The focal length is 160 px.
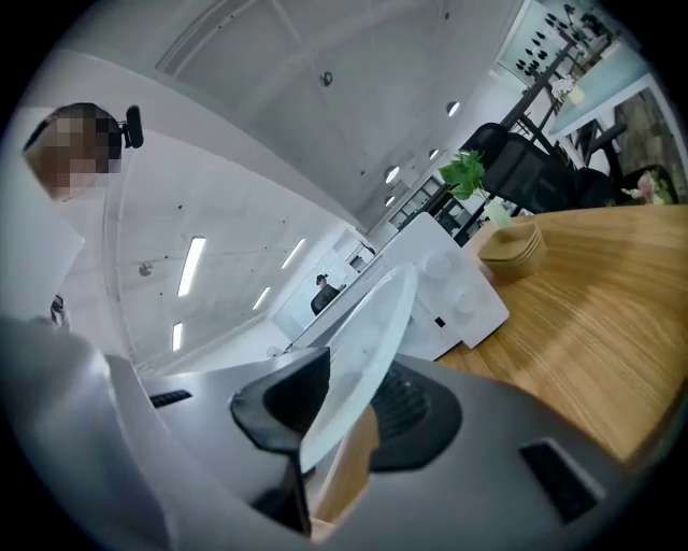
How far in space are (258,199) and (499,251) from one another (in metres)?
3.312

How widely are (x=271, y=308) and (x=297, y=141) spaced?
5192 millimetres

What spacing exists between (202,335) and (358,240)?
5.243 meters

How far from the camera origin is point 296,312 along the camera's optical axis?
4996 millimetres

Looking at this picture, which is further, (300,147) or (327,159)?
(327,159)

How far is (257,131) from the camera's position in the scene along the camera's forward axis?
1.287m

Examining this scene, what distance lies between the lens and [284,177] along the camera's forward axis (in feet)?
4.401

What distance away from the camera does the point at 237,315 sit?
14.493 feet

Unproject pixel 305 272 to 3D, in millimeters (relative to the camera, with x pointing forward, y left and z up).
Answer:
(5334, 1453, -46)

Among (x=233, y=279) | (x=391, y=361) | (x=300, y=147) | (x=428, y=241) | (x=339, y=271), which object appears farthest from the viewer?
(x=339, y=271)

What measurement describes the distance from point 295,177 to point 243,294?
3.981 meters

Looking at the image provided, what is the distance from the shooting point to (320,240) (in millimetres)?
5095

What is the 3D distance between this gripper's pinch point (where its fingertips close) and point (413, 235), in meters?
0.187

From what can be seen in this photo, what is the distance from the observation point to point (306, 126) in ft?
5.506

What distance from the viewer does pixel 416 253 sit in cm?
22.7

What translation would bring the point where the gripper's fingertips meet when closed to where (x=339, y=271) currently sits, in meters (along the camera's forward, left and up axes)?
(4.824, 0.298, 0.044)

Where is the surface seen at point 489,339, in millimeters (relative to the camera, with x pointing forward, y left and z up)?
(223, -250, -121)

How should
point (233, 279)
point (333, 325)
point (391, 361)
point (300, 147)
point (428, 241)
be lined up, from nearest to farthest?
point (391, 361) < point (428, 241) < point (333, 325) < point (300, 147) < point (233, 279)

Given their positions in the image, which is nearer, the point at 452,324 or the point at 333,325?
the point at 452,324

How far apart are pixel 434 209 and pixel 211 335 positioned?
18.342 ft

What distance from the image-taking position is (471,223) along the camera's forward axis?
2.321 ft

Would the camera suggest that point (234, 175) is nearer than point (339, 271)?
Yes

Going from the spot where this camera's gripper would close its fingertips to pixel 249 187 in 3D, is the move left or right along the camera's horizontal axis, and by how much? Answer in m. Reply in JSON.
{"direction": "left", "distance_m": 1.649}

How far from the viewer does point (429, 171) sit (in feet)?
16.664

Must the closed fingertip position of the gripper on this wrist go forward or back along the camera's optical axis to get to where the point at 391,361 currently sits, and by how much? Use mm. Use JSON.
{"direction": "back", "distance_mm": 22}

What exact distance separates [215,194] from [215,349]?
4030 millimetres

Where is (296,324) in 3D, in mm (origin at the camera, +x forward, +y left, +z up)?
(4925, 1698, -1699)
